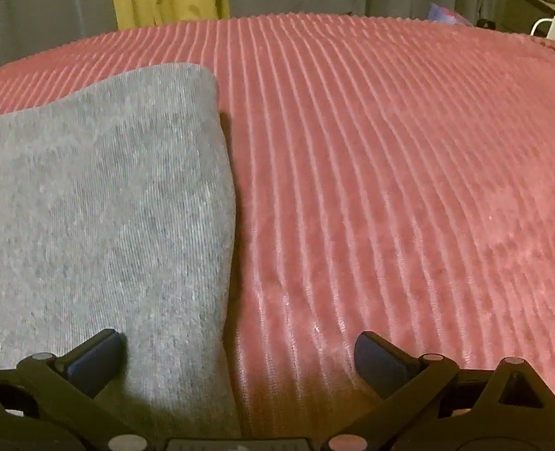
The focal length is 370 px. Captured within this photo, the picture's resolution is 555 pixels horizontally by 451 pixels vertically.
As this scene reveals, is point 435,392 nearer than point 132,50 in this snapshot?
Yes

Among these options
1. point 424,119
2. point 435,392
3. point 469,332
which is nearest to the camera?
point 435,392

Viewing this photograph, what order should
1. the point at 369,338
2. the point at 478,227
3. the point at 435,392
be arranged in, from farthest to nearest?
the point at 478,227 → the point at 369,338 → the point at 435,392

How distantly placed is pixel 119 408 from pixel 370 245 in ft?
0.487

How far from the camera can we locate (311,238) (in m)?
0.201

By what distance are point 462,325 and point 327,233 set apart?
8.9 centimetres

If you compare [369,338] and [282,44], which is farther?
[282,44]

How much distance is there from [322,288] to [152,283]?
3.25 inches

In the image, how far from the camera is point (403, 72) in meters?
0.324

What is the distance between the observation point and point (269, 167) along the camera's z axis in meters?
0.235

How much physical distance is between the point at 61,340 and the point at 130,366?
0.054 metres

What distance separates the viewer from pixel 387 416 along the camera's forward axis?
65 millimetres

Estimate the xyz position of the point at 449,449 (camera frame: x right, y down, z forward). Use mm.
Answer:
(31, 38, 52)

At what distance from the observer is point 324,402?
0.147 meters

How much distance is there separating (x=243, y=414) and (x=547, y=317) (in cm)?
17.8

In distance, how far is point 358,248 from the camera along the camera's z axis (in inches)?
7.83

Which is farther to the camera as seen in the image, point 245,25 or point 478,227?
point 245,25

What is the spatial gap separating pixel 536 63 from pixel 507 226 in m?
0.351

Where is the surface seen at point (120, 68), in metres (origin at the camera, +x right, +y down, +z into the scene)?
(-0.157, -0.165, 0.337)

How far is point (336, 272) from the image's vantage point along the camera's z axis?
0.621ft

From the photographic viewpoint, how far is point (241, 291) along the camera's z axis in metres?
0.182

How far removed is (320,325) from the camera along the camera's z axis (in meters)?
0.170

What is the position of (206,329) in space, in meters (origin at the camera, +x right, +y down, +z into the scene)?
(-0.026, 0.039, 0.135)
